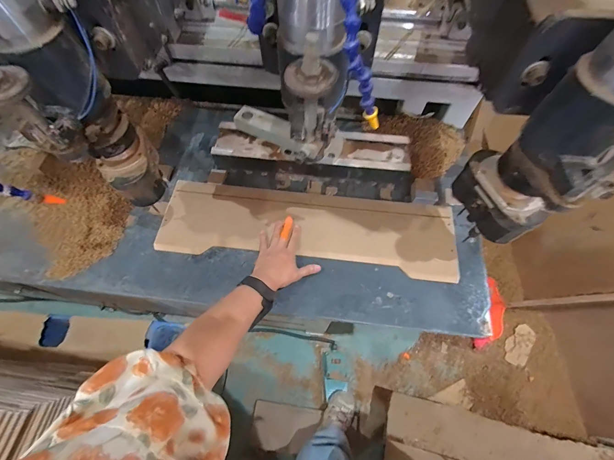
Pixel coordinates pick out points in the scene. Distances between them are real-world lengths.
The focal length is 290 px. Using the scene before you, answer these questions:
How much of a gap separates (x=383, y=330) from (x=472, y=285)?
0.80m

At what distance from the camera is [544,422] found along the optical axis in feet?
3.80

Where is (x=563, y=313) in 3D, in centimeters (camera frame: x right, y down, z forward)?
(116.7, 38.1, 132.0)

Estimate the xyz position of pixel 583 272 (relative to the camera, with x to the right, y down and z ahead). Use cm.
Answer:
(118.6, 18.2, 124.2)

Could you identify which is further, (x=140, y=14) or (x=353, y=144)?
(x=353, y=144)

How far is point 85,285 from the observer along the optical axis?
62.4 cm

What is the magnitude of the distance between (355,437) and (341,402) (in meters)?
0.15

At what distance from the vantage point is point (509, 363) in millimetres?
1276

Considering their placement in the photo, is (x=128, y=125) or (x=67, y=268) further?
(x=67, y=268)

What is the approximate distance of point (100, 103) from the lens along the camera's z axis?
15.49 inches

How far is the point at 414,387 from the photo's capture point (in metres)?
1.26

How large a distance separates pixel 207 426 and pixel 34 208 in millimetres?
732

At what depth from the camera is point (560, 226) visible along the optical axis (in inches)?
52.20

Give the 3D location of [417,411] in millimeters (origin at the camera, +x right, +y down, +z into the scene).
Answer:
(405, 663, 1059)

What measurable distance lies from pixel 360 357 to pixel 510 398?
635 mm

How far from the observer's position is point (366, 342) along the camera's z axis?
1.31 metres

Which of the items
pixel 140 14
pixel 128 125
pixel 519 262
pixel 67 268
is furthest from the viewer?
pixel 519 262

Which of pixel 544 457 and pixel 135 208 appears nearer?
pixel 135 208

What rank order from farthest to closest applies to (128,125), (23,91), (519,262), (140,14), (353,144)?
1. (519,262)
2. (353,144)
3. (128,125)
4. (140,14)
5. (23,91)

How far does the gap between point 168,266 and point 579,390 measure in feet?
5.44

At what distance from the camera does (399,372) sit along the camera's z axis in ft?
4.19

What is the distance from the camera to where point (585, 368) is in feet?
3.98

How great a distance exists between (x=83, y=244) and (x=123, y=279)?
0.13 m
